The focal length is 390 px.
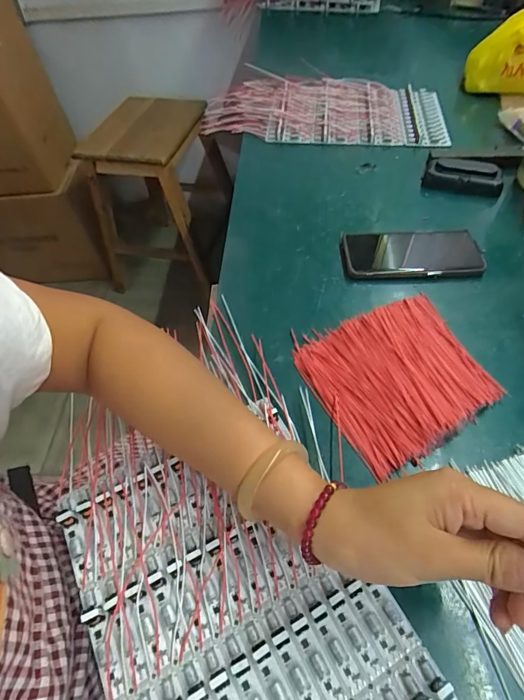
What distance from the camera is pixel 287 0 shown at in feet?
3.11

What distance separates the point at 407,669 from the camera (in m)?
0.24

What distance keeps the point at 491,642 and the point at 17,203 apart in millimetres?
1494

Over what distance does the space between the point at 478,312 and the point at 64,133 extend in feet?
4.53

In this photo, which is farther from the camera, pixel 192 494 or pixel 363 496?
pixel 192 494

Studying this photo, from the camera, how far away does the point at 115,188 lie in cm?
158.3

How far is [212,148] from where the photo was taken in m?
1.41

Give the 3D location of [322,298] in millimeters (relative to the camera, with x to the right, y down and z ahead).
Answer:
(71, -56, 447)

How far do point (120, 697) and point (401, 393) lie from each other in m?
0.30

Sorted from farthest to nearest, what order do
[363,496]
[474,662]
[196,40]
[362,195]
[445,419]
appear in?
[196,40], [362,195], [445,419], [474,662], [363,496]

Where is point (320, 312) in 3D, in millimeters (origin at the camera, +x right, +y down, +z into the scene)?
(66, -39, 433)

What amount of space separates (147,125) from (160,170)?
0.14m

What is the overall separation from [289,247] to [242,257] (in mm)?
60

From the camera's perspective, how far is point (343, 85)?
721 mm

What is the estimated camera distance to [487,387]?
1.147ft

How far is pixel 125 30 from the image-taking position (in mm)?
1145

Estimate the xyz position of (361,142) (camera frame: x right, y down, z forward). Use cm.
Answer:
(16.0, -32.2, 63.9)

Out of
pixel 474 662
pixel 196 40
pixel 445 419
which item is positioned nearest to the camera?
pixel 474 662

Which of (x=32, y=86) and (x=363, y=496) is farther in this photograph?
(x=32, y=86)

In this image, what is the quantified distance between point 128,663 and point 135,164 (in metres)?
1.11

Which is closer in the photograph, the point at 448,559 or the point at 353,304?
the point at 448,559

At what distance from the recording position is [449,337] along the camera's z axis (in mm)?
393

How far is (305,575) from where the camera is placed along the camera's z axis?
0.28m
